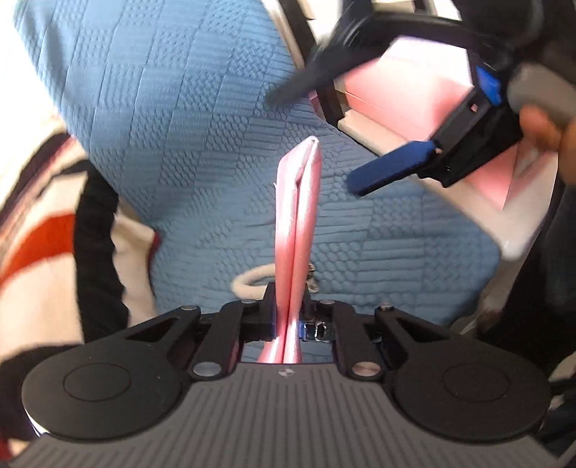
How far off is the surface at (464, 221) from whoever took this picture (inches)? 9.7
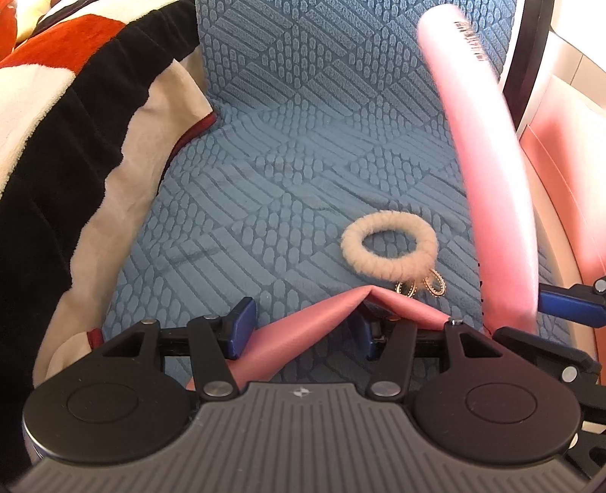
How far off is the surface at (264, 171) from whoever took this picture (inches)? 9.3
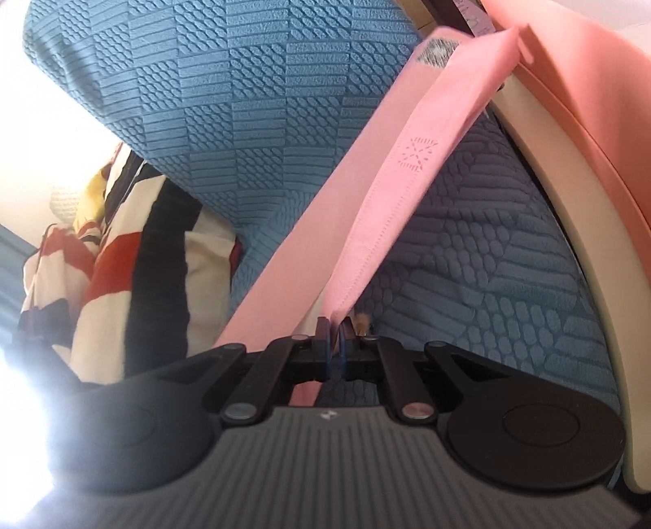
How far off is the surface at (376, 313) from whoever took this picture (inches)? 8.6
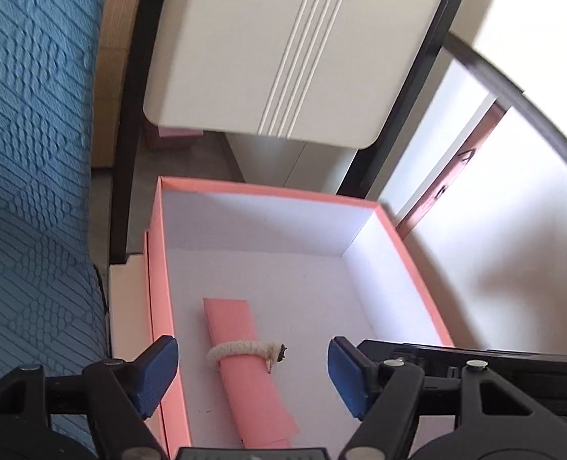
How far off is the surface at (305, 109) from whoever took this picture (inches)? 18.8
